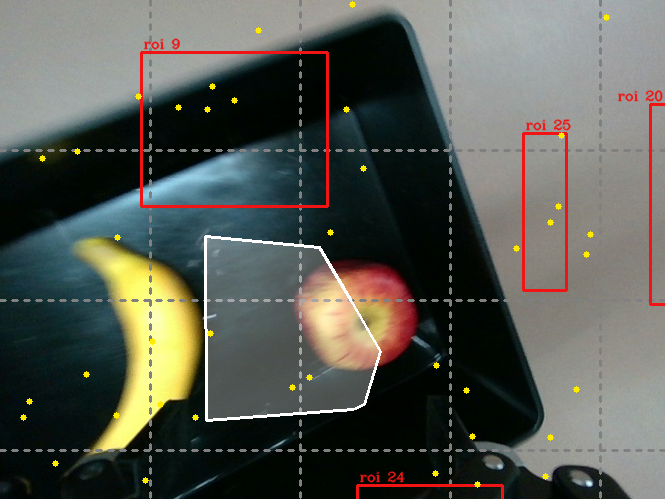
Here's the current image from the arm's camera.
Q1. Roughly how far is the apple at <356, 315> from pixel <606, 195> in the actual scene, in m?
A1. Approx. 0.262 m

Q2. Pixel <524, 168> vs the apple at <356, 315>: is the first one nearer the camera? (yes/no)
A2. No

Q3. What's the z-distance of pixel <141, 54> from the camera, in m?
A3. Approx. 0.255 m

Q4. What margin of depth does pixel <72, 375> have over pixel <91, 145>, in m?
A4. Approx. 0.086 m

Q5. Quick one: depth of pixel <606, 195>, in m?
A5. Approx. 0.345 m

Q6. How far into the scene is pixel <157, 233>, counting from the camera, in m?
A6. Approx. 0.266 m

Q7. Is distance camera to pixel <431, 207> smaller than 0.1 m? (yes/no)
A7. No

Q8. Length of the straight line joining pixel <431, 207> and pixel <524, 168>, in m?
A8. Approx. 0.126 m

